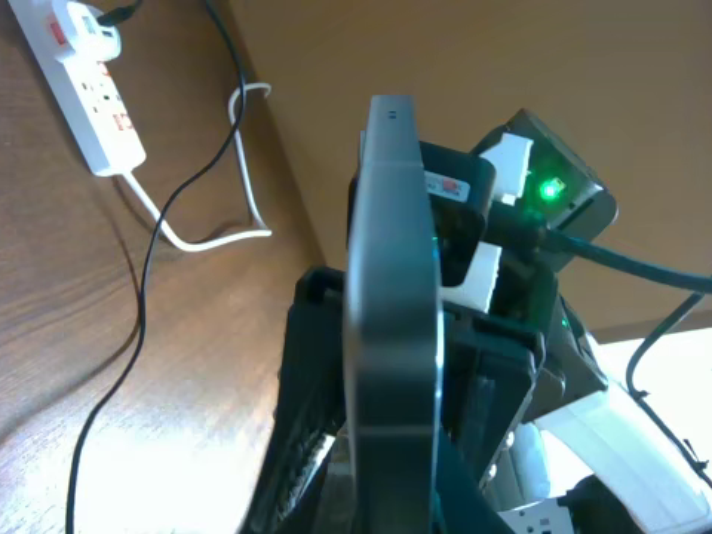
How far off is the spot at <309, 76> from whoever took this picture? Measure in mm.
Looks like 871 millimetres.
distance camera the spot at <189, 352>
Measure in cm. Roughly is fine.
55 centimetres from the camera.
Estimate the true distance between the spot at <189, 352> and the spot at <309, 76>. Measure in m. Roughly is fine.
It's about 0.55 metres.
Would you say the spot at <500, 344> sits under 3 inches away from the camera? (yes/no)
No.
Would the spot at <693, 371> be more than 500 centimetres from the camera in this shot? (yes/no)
No.
